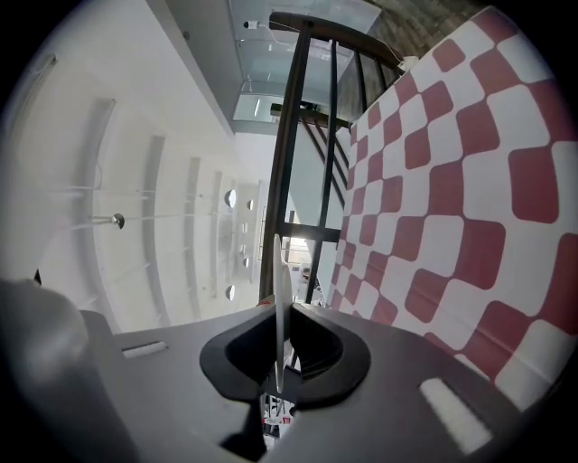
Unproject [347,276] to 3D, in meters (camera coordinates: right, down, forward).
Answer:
(0.186, 0.135, 0.417)

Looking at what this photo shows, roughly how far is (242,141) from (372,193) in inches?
142.45

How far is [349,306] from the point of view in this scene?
1.230 feet

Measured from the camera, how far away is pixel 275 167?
0.508m

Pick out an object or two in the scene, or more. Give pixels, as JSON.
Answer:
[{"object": "plate", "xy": [281, 307]}]

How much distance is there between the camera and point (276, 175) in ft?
1.677

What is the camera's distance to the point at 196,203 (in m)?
3.669

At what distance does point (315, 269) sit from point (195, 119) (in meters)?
3.032

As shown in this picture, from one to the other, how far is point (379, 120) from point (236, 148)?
151.34 inches

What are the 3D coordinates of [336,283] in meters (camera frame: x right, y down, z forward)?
(0.174, 0.182, 0.482)

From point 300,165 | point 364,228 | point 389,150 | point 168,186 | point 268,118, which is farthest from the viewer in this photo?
point 268,118

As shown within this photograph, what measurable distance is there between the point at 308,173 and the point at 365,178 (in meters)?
1.756

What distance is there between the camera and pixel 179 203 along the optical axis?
2.998 meters

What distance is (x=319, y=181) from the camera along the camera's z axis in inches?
77.43

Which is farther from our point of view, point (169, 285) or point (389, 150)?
point (169, 285)

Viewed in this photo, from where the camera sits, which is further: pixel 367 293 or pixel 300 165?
pixel 300 165

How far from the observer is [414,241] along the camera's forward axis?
20.3cm

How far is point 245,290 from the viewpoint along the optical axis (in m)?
5.876
